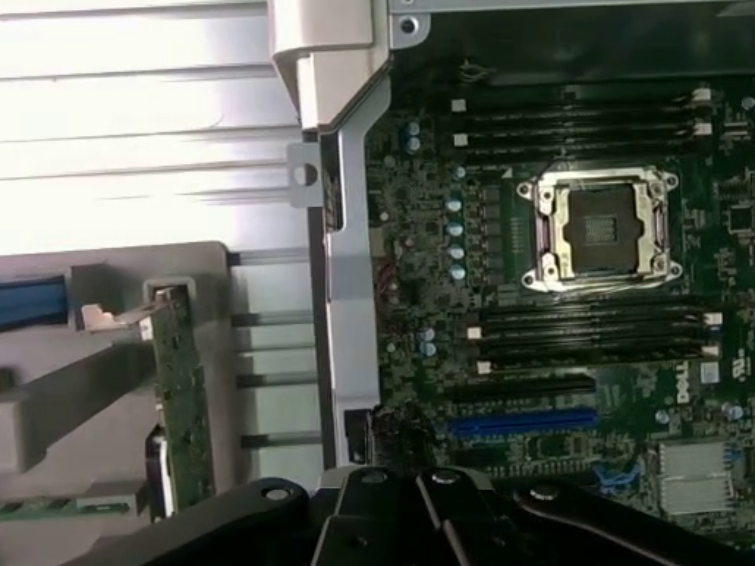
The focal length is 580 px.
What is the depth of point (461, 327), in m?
0.353
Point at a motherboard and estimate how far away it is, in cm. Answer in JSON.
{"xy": [595, 269], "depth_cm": 35.7}
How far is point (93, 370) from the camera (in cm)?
30.8
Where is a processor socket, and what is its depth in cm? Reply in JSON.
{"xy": [601, 220], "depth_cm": 35.6}
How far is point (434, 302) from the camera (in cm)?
35.7
